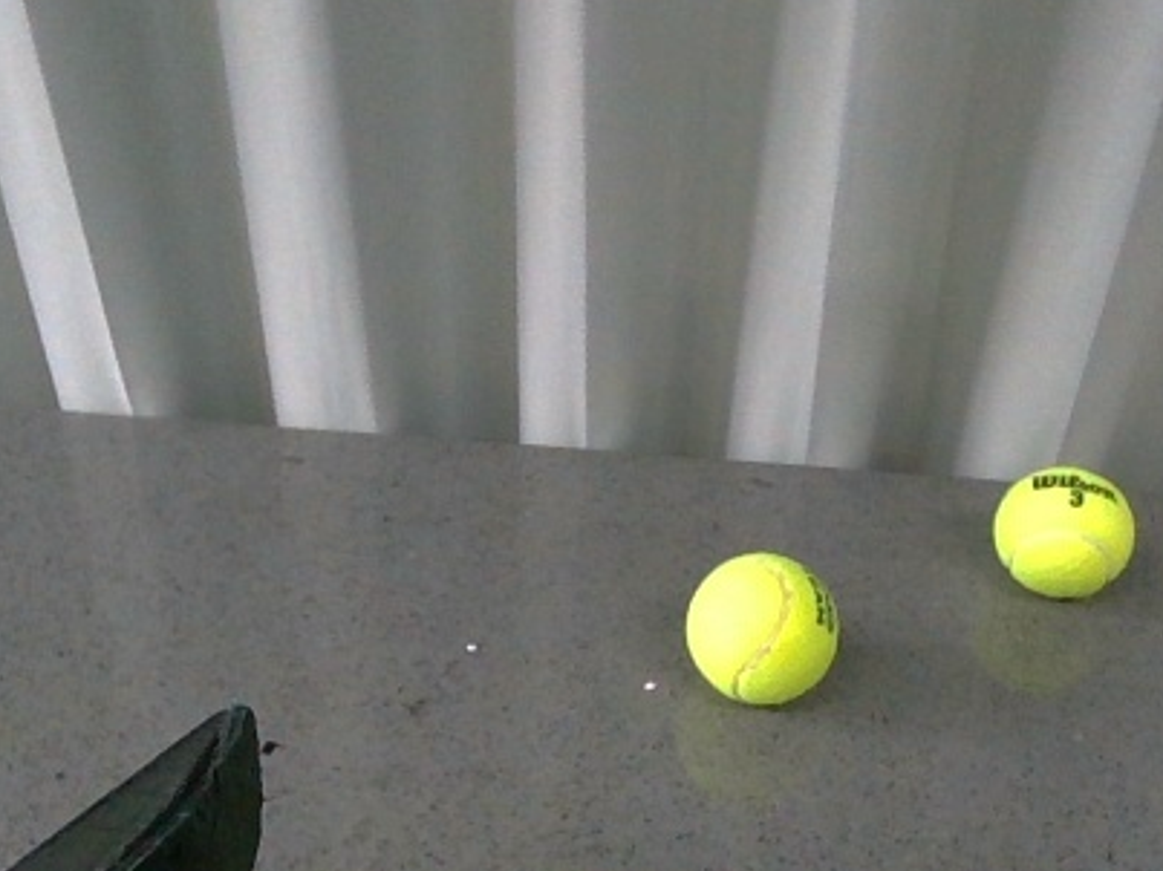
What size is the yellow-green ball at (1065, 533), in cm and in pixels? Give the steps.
Actual size ≈ 6.8 cm
Opposite edges: (994, 533), (1132, 533)
Size in pixels = 1132 − 994 = 138 px
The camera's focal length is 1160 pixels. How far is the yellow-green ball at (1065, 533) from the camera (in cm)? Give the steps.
Distance = focal length × actual size / size in pixels = 1160 × 6.8 / 138 = 57.2 cm
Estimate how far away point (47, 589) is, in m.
0.570
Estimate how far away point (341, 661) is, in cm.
53.4
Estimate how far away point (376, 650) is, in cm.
54.1
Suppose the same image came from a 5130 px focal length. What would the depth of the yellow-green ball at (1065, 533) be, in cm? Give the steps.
Distance = focal length × actual size / size in pixels = 5130 × 6.8 / 138 = 252.8 cm
